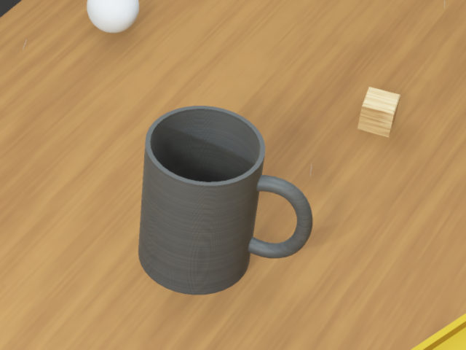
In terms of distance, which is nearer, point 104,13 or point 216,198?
point 216,198

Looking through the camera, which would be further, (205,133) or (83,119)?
(83,119)

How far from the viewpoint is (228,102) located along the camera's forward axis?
101.5cm

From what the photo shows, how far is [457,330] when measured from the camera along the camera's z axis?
86.3 centimetres

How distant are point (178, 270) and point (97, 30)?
275 mm

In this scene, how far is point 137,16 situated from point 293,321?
30.7 centimetres

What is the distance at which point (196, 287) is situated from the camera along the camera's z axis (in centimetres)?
86.7

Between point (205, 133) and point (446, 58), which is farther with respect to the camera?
point (446, 58)

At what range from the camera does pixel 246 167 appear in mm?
872

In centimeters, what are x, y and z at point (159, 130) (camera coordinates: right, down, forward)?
(-4.5, -2.8, 85.1)

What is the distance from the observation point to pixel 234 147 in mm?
872

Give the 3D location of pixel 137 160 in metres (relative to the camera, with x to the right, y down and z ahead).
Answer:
(-0.066, -0.010, 0.959)

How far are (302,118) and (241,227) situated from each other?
7.25 inches

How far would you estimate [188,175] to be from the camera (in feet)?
2.941

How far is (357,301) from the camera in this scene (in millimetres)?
881

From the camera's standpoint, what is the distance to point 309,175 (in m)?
0.964

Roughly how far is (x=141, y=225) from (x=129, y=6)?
23.4 cm

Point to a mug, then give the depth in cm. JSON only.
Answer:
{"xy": [208, 216], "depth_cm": 82.6}
